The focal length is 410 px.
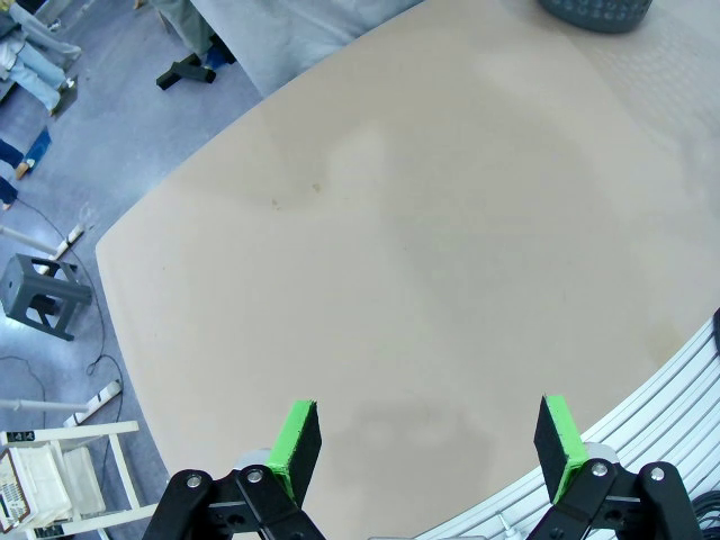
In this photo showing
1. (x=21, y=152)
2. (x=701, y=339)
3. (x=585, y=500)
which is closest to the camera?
(x=585, y=500)

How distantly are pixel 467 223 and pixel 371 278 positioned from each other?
12.0cm

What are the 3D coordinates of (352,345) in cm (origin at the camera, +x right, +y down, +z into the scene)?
(-0.7, 7.5, 43.3)

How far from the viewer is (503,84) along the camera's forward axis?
45.2cm

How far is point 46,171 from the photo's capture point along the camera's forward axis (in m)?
2.14

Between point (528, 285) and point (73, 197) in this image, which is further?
point (73, 197)

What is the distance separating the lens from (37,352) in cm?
175.5

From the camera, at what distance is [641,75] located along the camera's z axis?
40.2cm

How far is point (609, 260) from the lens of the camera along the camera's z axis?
0.38m

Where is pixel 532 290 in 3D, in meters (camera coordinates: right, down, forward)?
(0.178, 0.016, 0.393)

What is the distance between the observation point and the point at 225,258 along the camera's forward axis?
1.650 feet

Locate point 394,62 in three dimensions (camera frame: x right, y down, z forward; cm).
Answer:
(4.8, -29.1, 50.2)

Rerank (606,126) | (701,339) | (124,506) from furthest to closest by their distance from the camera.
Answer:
1. (124,506)
2. (606,126)
3. (701,339)

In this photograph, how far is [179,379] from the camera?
19.04 inches

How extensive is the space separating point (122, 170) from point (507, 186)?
2.07m

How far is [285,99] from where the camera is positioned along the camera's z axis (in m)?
0.54

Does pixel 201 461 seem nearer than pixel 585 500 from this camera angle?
No

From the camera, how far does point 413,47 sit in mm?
501

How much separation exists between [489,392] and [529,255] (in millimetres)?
146

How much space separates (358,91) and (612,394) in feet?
1.56

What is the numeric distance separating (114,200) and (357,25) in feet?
5.94

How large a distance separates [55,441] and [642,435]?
5.636 ft

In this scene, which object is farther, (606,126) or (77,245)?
(77,245)
